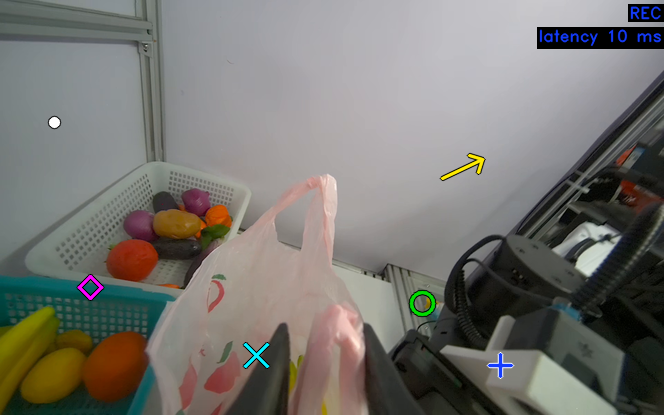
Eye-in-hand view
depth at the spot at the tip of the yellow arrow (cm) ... 57.8
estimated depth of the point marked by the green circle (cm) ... 69.2
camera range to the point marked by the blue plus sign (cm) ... 11.5
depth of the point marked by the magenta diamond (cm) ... 33.1
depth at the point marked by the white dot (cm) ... 36.8
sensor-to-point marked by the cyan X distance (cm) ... 14.0
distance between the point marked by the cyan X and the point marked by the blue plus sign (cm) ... 13.1
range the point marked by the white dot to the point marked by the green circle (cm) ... 88.1
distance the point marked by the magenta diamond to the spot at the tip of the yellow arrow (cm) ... 79.4
